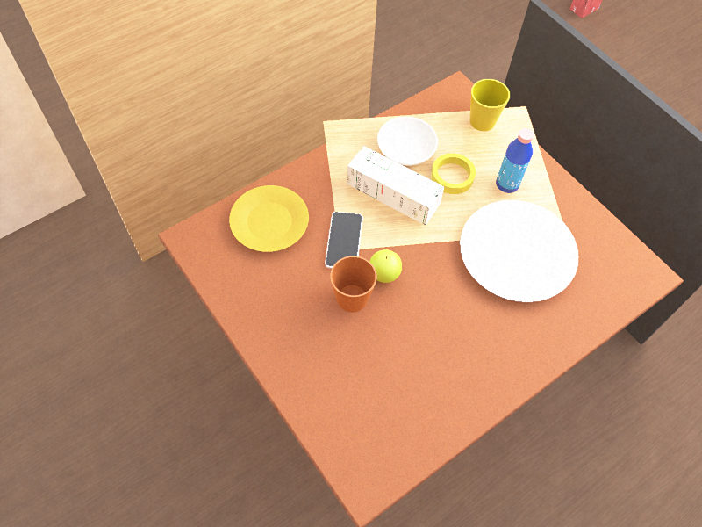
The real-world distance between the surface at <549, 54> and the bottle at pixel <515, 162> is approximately 0.5 meters.
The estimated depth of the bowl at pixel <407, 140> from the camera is 1.6 meters.
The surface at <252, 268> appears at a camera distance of 1.5 meters.
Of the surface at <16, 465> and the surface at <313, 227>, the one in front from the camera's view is the surface at <313, 227>.
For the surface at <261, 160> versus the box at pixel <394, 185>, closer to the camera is the box at pixel <394, 185>.
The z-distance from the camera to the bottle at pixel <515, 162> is 1.5 meters.
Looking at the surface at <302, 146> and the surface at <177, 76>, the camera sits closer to the surface at <177, 76>.
